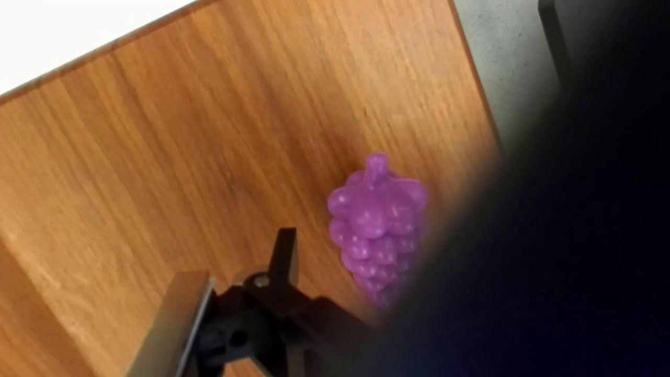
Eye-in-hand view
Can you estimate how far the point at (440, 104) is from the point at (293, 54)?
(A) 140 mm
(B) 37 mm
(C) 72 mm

C

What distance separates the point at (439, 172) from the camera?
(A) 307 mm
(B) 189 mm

B

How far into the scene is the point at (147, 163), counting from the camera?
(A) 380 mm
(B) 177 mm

B

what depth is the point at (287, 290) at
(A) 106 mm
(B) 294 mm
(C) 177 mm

A

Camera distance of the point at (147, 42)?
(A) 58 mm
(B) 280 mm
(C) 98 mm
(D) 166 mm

D

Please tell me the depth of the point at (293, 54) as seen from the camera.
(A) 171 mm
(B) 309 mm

A

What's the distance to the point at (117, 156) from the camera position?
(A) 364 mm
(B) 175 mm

B

